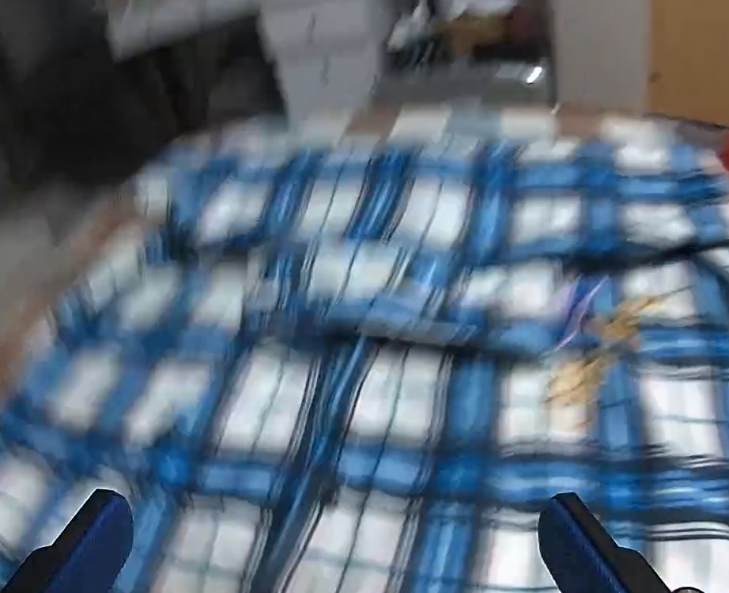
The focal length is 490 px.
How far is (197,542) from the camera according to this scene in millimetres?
201

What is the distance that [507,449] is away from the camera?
8.79 inches

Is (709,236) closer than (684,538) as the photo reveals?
No

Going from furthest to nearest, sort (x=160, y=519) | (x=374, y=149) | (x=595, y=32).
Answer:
(x=595, y=32) > (x=374, y=149) > (x=160, y=519)

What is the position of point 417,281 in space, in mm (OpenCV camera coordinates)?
(33, -9, 298)

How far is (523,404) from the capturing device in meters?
0.243

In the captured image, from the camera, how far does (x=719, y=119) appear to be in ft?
4.682

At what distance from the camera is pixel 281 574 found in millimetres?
187

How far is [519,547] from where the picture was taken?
0.183 m

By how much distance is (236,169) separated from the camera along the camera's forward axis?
0.428 m

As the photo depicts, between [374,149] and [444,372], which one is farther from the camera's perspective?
[374,149]

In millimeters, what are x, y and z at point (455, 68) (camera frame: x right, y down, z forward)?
(237, -589, 1138)

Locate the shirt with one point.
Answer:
(403,398)

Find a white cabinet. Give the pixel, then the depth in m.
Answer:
[593, 10], 1.010 m

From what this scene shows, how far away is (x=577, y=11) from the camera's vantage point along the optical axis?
1.025 meters

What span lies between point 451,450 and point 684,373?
5.86 inches

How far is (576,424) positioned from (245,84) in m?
1.588

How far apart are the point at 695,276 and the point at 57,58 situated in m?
2.119

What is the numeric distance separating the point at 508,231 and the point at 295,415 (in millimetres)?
193
